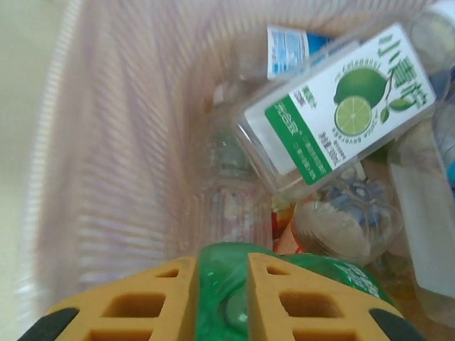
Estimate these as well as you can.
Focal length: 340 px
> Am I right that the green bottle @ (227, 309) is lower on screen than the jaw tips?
Yes.
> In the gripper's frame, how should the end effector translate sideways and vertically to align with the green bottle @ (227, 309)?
Right 1 mm, then down 35 mm.
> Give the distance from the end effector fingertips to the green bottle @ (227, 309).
About 37 mm.
